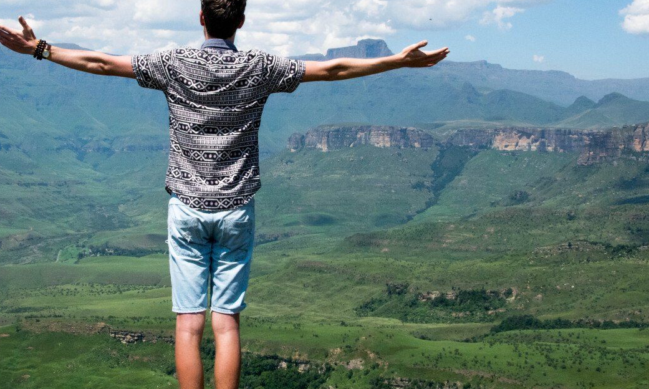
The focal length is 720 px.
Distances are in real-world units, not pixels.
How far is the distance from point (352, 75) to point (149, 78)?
206cm

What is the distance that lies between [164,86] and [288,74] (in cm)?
128

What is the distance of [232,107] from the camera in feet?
23.0

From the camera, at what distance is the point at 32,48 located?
7.37 meters

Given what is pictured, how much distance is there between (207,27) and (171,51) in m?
0.46

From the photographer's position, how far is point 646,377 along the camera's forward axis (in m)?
86.4

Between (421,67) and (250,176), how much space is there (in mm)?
2507

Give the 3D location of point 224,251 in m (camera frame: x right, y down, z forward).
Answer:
(-1.03, 0.58, 7.28)

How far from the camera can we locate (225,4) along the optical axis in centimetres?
709

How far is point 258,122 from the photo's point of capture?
7.25 m

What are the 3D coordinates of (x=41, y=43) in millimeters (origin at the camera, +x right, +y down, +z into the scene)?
(-3101, -1662, 7473)

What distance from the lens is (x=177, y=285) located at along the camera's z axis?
24.0 feet

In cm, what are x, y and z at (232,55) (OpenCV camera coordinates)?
(-92, -138, 699)

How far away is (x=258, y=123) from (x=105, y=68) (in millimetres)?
1693

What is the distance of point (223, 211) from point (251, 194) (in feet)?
1.07

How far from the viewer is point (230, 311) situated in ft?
23.9

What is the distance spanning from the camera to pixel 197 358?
24.3 feet

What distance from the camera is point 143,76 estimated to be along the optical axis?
7131 millimetres
